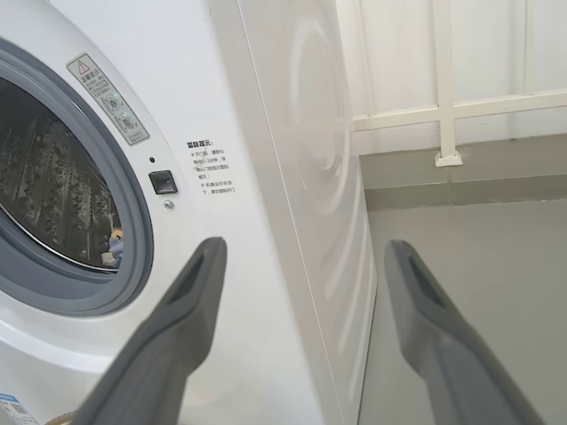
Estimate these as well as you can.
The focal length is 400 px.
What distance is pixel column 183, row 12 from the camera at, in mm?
253mm

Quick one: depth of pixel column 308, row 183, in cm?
42.0cm

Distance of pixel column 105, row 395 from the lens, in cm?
6.4cm

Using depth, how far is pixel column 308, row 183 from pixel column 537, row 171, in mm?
803mm

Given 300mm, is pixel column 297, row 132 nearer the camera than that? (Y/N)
N

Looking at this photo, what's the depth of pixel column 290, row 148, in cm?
37.2cm

